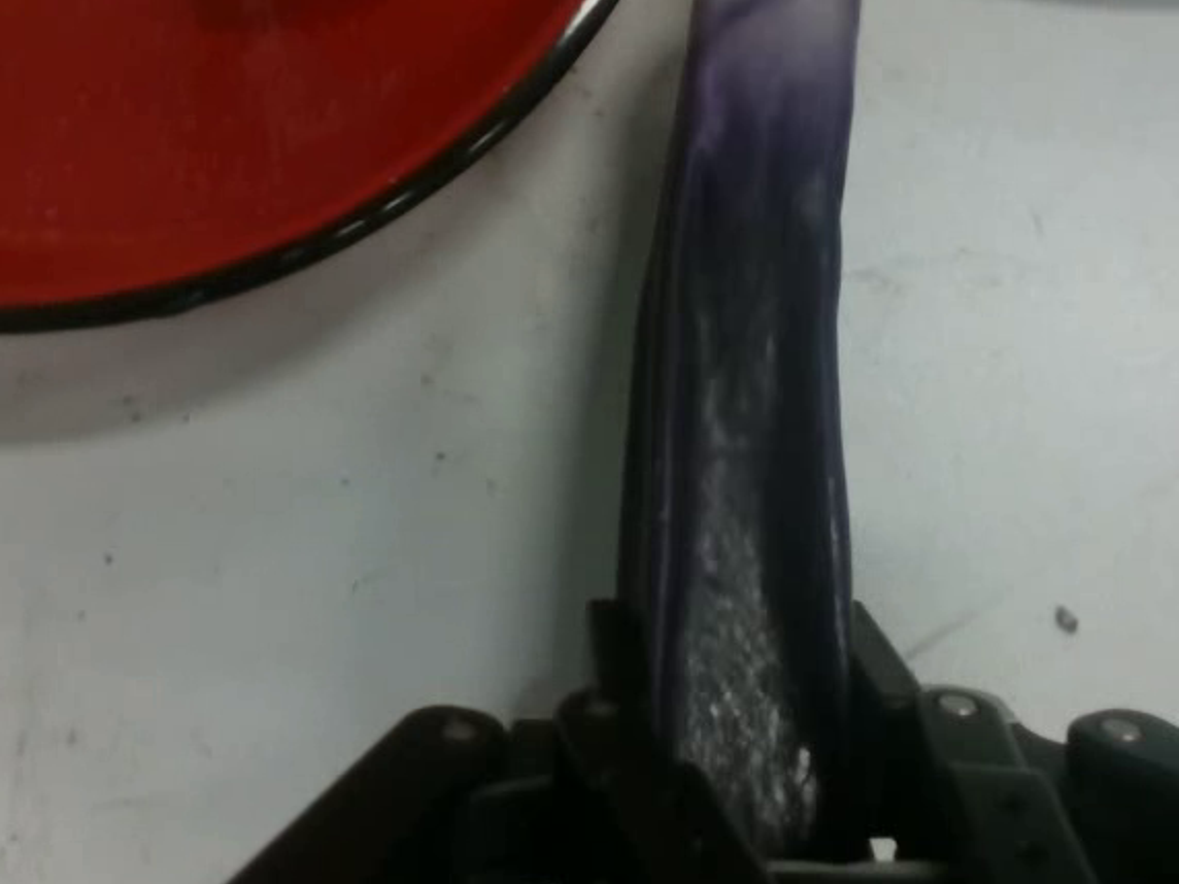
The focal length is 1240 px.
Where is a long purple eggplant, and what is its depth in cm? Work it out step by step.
Pixel: (736, 522)
Edge pixels: (635, 400), (837, 403)
Apparent span = sqrt((837 - 635)^2 + (403 - 400)^2) = 202 px
True span ≈ 2.8 cm
Distance from the camera = focal length * true span / apparent span = 1240 * 2.8 / 202 = 17.2 cm
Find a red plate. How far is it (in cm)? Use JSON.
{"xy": [110, 134], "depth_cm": 25.0}
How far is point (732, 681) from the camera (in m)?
0.156
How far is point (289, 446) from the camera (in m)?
0.238
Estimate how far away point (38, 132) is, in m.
0.251
